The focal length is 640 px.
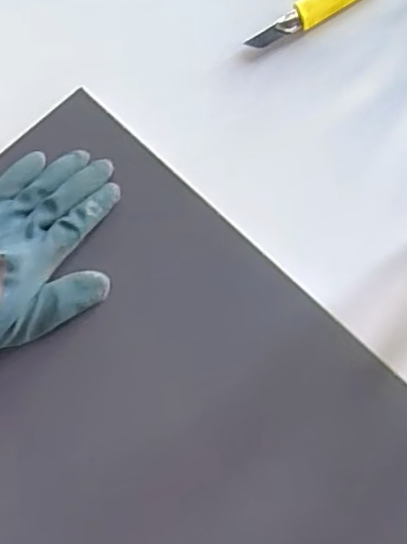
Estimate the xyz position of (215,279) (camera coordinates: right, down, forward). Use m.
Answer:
(0.009, 0.004, 0.484)

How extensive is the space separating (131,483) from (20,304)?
0.144 m

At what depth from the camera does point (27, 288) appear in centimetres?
47.4

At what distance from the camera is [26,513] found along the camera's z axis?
1.499 ft

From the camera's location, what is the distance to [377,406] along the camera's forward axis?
43.8cm

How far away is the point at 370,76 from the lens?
20.98 inches

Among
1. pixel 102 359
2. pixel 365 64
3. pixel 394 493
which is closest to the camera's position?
pixel 394 493

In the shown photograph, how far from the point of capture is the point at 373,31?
54.7 centimetres

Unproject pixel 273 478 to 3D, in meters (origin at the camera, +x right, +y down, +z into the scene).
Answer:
(0.048, 0.136, 0.448)

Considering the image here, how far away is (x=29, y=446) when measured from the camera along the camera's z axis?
0.472 meters

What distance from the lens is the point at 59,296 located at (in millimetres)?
478

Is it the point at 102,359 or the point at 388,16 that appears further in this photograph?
the point at 388,16

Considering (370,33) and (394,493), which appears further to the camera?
(370,33)

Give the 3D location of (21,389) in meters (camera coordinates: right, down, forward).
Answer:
(-0.129, 0.081, 0.484)

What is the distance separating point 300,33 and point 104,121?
0.195 m

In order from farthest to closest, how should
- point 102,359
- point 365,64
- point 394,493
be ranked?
point 365,64
point 102,359
point 394,493

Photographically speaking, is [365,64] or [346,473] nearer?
[346,473]

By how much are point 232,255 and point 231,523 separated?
0.179 m

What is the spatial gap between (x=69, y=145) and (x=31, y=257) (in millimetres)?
114

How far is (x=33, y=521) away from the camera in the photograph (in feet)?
1.491

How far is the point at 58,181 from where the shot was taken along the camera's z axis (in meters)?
0.508

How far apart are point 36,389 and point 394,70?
15.20 inches

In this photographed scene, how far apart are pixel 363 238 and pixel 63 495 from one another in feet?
0.920
